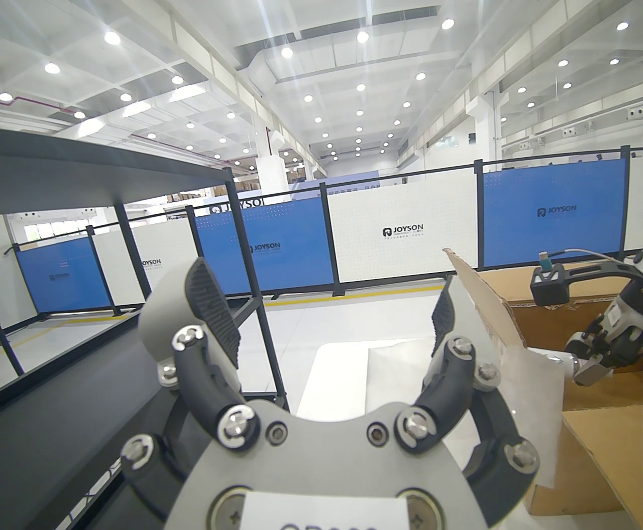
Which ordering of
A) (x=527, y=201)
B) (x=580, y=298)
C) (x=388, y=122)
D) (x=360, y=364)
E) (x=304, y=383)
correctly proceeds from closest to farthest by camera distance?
(x=580, y=298) < (x=360, y=364) < (x=304, y=383) < (x=527, y=201) < (x=388, y=122)

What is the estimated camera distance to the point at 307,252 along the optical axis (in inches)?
100.53

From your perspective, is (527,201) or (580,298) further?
(527,201)

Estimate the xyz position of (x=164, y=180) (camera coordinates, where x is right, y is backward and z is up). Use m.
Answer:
(-0.334, -0.473, 0.172)

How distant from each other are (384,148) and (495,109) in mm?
2413

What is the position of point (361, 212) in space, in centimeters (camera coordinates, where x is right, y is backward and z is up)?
(34.1, -239.9, 52.9)

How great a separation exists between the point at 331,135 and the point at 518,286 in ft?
19.87

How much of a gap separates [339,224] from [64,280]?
360.1 centimetres

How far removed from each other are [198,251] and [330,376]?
8.410 feet

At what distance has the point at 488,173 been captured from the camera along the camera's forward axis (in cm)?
219.1

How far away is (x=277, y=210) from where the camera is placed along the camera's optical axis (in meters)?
2.47

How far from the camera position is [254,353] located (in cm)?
172.1

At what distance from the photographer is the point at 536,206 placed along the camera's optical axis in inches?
87.18

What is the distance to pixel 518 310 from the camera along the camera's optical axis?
0.40 metres

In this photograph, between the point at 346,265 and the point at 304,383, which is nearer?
the point at 304,383

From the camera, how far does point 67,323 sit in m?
2.91

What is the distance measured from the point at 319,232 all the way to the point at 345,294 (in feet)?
2.42

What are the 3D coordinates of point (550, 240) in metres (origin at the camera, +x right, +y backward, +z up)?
(2.228, -2.285, 0.248)

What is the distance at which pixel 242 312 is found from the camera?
0.59m

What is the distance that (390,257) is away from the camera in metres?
2.49

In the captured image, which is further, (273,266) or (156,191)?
(273,266)

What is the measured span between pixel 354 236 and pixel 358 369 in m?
2.01

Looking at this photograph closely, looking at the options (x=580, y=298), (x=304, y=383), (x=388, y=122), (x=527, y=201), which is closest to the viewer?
(x=580, y=298)
